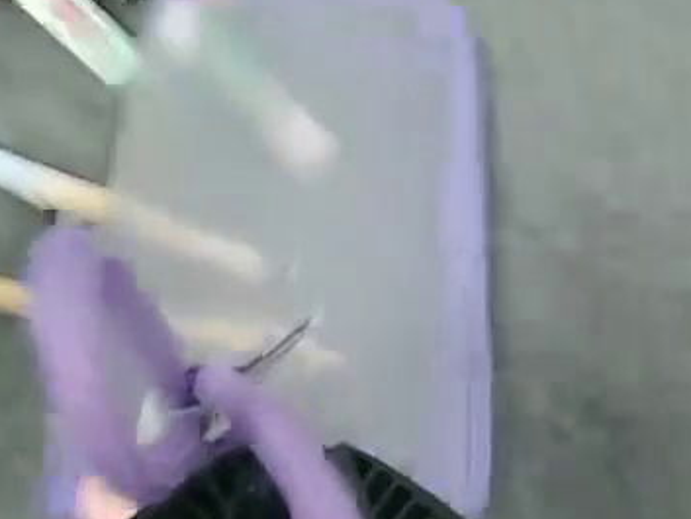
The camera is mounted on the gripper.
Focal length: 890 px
Depth estimate for point x=216, y=26, please. Reply in plain English.
=> The camera is 33.8 centimeters from point x=216, y=26.
Is point x=449, y=177 out past 20 centimeters from the camera?
=> yes
Are the camera and point x=674, y=159 less than 55 centimeters apart?
=> yes
How much distance separates the camera from point x=605, y=281? Reply in plain English.
=> About 32.2 centimeters.
depth from camera for point x=124, y=100
Reply in plain English.
=> 32.4 centimeters, roughly.
Tell me the distance from the camera to point x=588, y=16. Reply in plain English.
=> Roughly 35.8 centimeters from the viewpoint.
Depth estimate for point x=441, y=224, please. Reply in plain English.
=> Approximately 32.3 centimeters.
Kindly provide the distance between point x=441, y=224 and point x=674, y=159. Reply in plain English.
=> About 9.5 centimeters apart.
